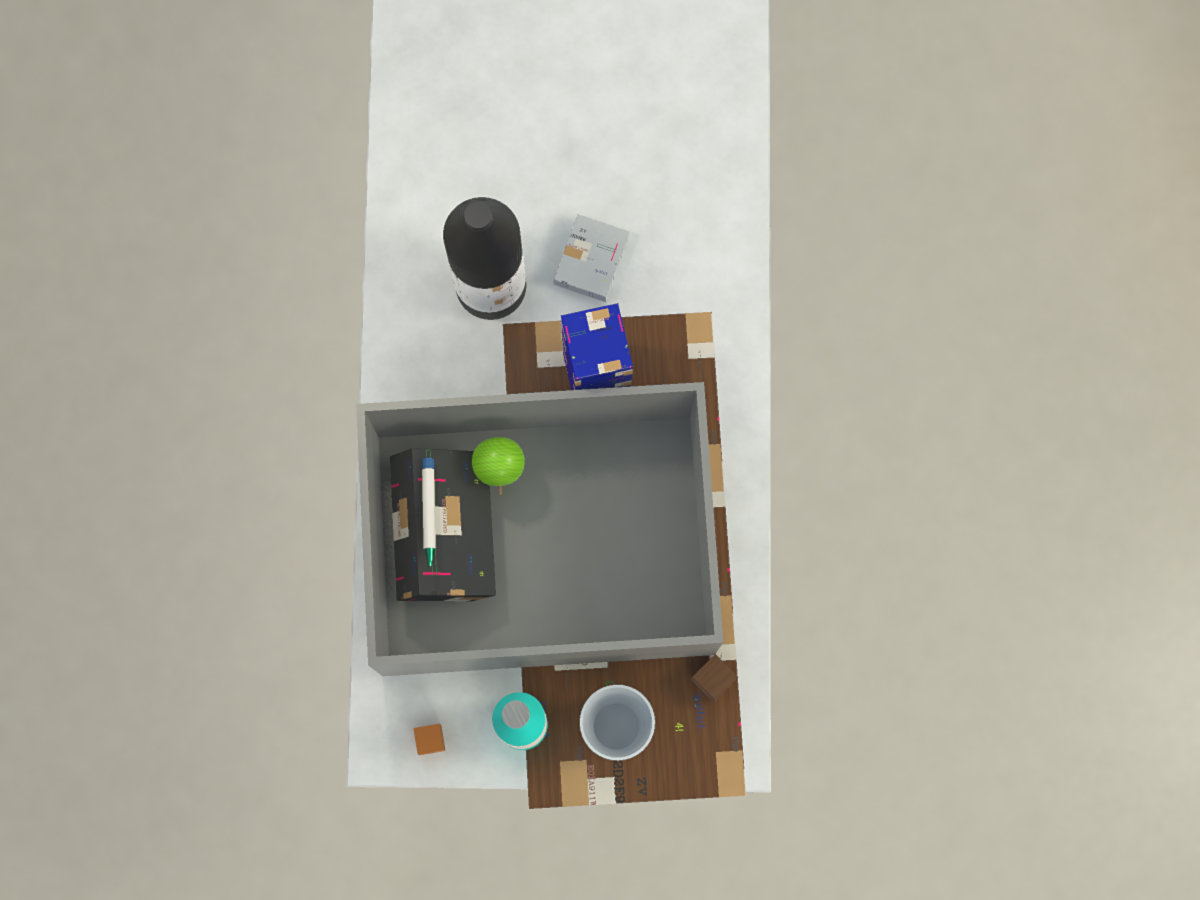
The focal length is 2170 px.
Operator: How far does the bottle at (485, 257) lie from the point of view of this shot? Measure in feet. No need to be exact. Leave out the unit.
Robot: 8
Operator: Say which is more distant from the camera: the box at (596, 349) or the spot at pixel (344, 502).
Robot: spot at pixel (344, 502)
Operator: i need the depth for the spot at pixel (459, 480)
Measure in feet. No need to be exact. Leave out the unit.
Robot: 8
